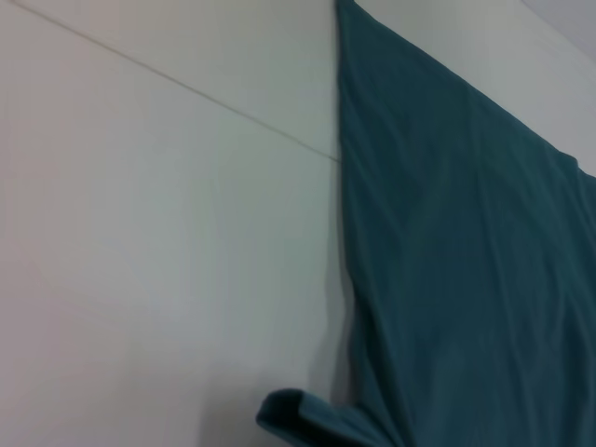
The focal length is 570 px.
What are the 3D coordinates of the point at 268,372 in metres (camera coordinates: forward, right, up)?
(0.287, -0.012, -0.074)

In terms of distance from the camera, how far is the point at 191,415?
0.25m

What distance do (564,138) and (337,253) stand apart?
50.4 cm

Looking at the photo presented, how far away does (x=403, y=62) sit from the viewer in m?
0.55

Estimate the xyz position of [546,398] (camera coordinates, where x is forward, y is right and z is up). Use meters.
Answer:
(0.410, 0.182, -0.122)

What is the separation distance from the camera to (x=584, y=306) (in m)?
0.51

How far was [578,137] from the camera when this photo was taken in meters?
0.77

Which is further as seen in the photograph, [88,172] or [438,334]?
[438,334]

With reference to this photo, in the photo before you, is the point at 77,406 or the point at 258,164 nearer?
the point at 77,406

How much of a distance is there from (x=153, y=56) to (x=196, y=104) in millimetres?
40

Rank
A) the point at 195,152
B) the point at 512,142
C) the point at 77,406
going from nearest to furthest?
the point at 77,406 < the point at 195,152 < the point at 512,142

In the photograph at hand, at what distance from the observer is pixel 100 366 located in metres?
0.24

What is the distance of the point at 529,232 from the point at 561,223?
71 mm

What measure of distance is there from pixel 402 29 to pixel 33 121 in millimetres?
429

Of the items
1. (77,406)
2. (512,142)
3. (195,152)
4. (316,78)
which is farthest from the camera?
(512,142)

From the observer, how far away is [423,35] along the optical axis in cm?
62.3

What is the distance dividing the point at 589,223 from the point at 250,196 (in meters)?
0.44

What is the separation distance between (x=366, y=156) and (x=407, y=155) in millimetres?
51

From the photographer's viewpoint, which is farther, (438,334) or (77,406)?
(438,334)

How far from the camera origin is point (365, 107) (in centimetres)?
46.4

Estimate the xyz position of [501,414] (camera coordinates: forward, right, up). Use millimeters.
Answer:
(369, 135, -121)

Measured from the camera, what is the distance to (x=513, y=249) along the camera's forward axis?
496 mm

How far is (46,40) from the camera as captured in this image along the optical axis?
31.0 centimetres
